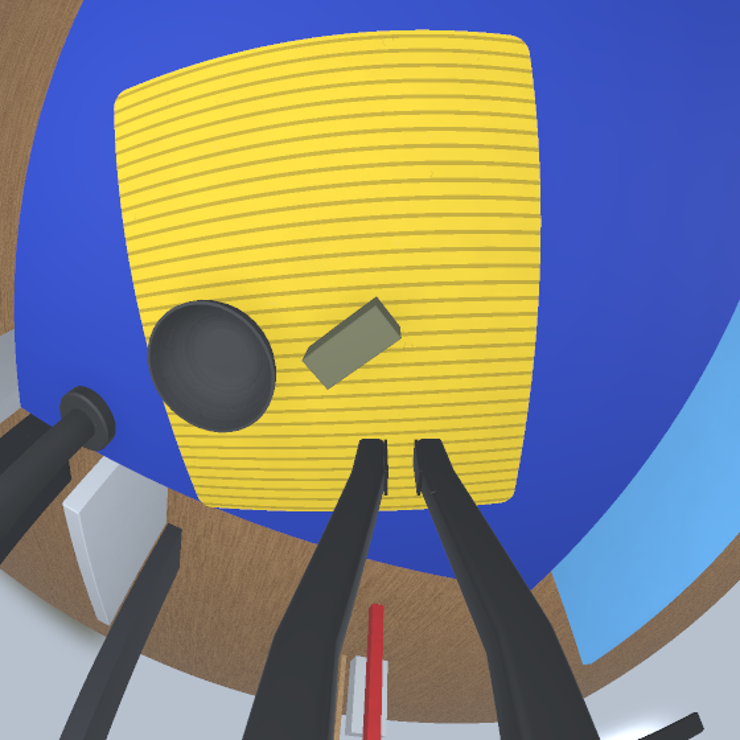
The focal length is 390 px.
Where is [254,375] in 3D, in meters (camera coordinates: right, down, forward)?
(-0.117, 0.006, 0.379)

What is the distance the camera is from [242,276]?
345 millimetres

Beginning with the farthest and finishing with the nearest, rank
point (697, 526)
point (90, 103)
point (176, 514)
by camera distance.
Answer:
point (176, 514) → point (697, 526) → point (90, 103)

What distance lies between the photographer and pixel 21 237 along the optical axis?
1.064ft

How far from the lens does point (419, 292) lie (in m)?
0.347

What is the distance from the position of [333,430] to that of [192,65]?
0.407m

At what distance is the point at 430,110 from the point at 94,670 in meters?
1.979

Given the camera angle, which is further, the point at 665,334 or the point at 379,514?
the point at 379,514

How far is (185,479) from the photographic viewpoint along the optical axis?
45.4 cm

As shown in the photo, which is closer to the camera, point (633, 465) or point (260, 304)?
point (260, 304)

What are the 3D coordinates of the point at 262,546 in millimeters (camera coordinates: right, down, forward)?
(-564, 923, 1819)

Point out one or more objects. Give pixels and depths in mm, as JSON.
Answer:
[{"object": "bowl", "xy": [212, 365], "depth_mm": 380}, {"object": "block", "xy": [352, 344], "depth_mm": 330}]

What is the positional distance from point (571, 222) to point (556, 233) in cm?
1.9

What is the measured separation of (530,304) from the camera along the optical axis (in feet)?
1.135

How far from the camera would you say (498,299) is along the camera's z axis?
0.346 m

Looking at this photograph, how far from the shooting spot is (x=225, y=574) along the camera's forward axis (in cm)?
195.8

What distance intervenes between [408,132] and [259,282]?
7.60 inches

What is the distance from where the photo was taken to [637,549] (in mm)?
444
